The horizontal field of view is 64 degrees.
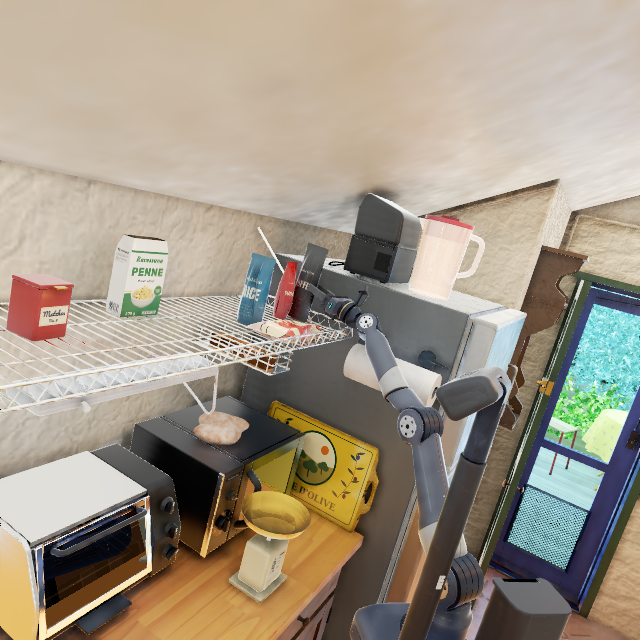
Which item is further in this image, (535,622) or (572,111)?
(572,111)

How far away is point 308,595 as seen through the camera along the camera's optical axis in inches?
54.86

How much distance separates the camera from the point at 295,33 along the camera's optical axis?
76.6cm

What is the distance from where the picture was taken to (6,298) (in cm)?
112.1

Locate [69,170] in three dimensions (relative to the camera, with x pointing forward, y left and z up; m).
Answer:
(1.131, 0.552, 0.329)

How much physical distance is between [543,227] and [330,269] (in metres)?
0.958

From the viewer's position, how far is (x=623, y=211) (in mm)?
2857

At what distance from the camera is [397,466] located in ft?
5.467

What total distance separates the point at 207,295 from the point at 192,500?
645 mm

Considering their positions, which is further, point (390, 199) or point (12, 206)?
point (390, 199)

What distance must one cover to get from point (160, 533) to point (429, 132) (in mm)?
1208

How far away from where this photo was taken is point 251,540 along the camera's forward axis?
1.350 metres

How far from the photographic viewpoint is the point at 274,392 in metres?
1.879

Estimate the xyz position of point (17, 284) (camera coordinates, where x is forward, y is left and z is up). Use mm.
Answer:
(938, 553, 65)

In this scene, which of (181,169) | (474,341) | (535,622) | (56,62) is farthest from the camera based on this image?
(474,341)

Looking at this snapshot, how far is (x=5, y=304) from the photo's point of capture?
111.6cm

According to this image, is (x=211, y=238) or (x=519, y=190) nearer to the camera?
(x=211, y=238)

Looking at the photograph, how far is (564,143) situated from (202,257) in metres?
1.176

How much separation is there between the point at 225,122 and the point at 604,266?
2.613m

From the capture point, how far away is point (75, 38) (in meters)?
0.691

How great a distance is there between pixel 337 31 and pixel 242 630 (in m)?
1.279

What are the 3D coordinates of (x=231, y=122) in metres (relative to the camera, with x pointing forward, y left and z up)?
(1.030, 0.178, 0.396)

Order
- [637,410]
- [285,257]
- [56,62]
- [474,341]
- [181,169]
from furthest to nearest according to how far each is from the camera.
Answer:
[637,410], [285,257], [474,341], [181,169], [56,62]
